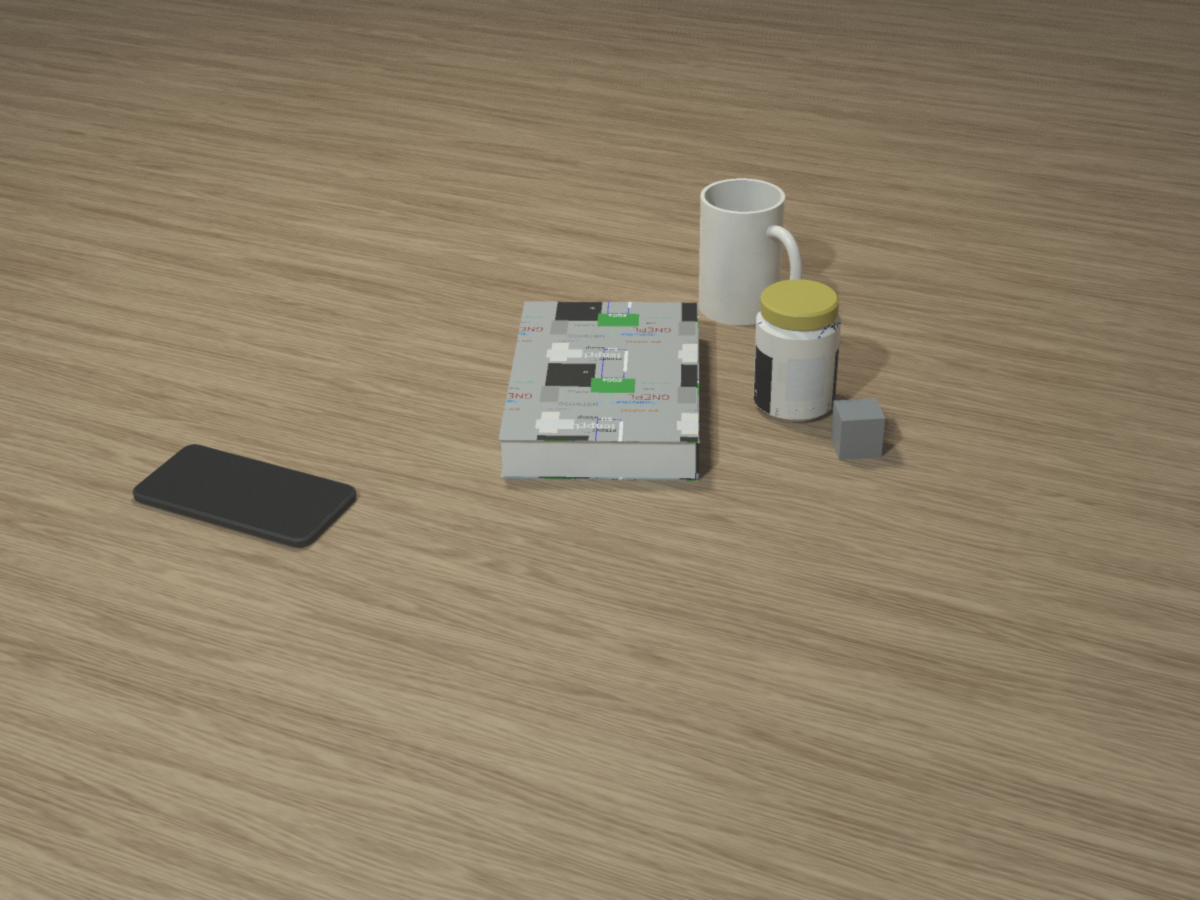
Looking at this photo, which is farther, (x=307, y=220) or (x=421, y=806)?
(x=307, y=220)

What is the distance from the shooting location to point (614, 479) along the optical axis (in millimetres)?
1150

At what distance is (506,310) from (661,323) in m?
0.164

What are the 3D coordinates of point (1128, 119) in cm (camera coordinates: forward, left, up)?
(171.1, -57.8, 36.2)

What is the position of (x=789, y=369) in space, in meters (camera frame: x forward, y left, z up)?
(1.180, -0.143, 0.061)

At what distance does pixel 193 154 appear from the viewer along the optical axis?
1680 mm

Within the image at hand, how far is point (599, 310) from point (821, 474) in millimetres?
257

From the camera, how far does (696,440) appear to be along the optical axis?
3.706ft

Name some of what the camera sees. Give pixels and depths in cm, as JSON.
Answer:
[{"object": "jar", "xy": [796, 350], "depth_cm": 116.9}, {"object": "mug", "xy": [741, 248], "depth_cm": 130.2}]

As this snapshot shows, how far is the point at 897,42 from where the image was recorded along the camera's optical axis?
1934 millimetres

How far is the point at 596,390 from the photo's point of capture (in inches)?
46.86

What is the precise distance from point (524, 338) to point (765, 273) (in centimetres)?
21.8

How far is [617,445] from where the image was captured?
3.726 ft

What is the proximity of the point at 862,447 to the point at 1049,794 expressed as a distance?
0.347 metres

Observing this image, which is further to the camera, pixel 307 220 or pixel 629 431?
pixel 307 220

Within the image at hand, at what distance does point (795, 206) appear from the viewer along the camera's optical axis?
1.540 meters

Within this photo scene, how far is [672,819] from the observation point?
87.1 centimetres

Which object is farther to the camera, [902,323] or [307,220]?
[307,220]
